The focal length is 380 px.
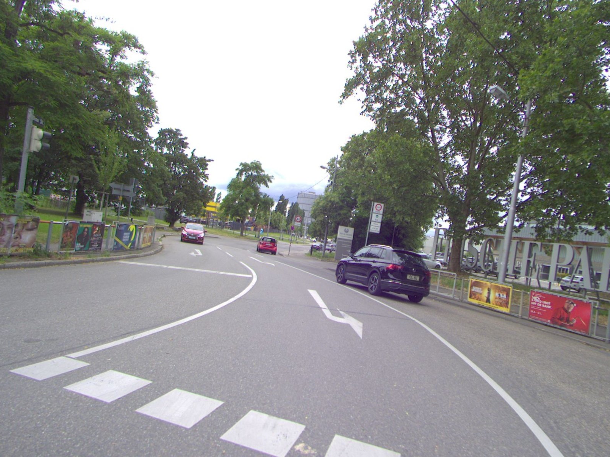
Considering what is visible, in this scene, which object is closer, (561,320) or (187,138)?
(561,320)

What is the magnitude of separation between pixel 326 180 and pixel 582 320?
30.8 m

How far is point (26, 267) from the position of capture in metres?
8.77

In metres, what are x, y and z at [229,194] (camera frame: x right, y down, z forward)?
(-12.95, -5.72, 65.44)

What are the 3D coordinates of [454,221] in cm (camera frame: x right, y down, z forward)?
(1001, -46, 2493)

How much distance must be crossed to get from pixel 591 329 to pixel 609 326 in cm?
256

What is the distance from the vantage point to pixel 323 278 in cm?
1588

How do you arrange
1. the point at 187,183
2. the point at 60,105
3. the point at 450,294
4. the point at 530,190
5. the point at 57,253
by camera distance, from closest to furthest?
the point at 57,253
the point at 60,105
the point at 450,294
the point at 530,190
the point at 187,183

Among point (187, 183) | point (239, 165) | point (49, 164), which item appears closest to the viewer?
point (49, 164)

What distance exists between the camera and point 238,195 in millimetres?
67087

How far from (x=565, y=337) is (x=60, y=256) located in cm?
1373

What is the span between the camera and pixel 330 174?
1550 inches

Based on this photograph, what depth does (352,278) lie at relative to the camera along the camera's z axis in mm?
13526

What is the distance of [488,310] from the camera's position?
13263mm

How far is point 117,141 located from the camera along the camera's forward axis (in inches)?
1048

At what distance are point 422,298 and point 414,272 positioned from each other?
104 cm

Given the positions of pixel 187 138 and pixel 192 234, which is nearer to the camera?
pixel 192 234

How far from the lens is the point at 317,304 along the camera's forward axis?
28.4 feet

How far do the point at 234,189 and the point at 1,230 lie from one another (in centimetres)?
5582

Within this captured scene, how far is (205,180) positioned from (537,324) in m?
44.4

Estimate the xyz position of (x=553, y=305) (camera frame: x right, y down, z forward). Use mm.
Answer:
(7474, 2247, 11022)

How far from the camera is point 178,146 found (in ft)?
168
